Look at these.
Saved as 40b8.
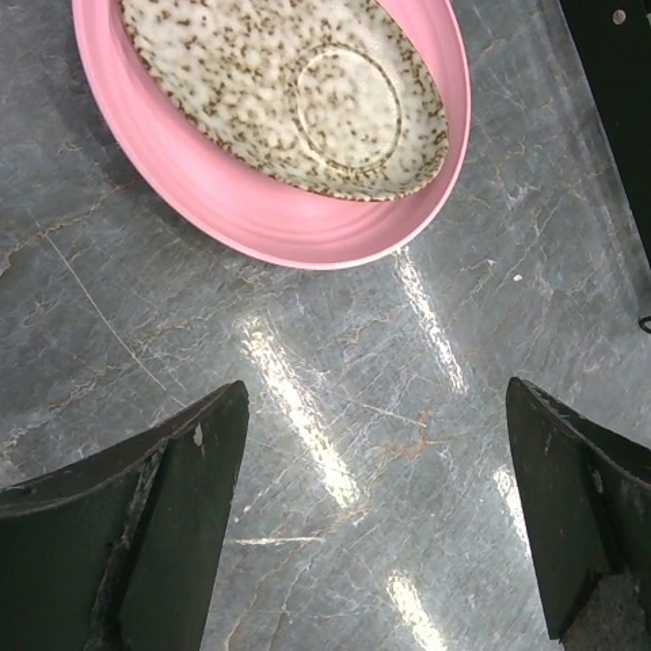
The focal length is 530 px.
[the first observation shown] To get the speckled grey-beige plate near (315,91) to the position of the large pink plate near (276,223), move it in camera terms 2 centimetres left, 7 centimetres down and 1 centimetre back.
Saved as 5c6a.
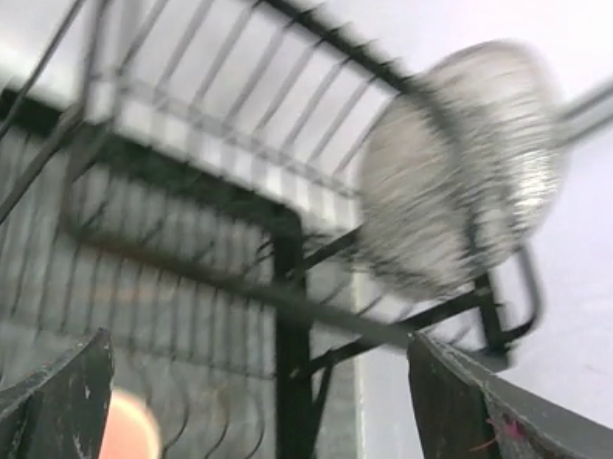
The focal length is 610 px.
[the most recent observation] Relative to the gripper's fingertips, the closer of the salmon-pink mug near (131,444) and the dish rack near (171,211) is the salmon-pink mug.
